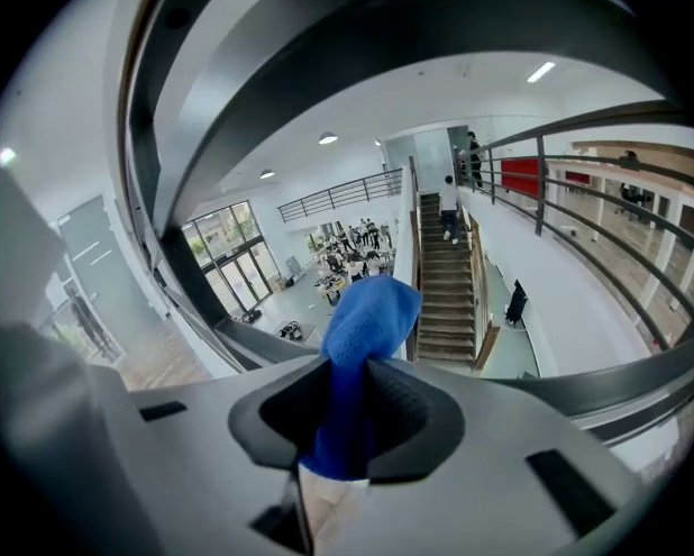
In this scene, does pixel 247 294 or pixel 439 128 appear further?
pixel 247 294

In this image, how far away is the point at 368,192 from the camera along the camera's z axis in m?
5.778

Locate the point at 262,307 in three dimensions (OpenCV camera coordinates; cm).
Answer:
(-373.5, 130.7, 698.2)

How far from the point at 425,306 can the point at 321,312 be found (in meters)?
3.367

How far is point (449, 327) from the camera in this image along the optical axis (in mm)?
3248

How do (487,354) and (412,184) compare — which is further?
(412,184)

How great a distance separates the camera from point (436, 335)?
3323 mm

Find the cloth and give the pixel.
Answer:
(365, 319)

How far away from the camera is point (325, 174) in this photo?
6.109 metres

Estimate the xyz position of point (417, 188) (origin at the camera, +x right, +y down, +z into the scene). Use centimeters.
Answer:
(230.8, -294.0, 491.1)

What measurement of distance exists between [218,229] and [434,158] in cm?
901.2

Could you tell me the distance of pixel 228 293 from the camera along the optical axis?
6.054 metres

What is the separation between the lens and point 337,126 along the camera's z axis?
4363 millimetres

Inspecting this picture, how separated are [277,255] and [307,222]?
2.210m

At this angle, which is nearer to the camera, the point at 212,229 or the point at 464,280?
the point at 464,280

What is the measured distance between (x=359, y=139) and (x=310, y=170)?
241.4 cm

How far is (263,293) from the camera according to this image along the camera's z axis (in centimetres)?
746.6

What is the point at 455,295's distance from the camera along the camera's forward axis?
3434 millimetres
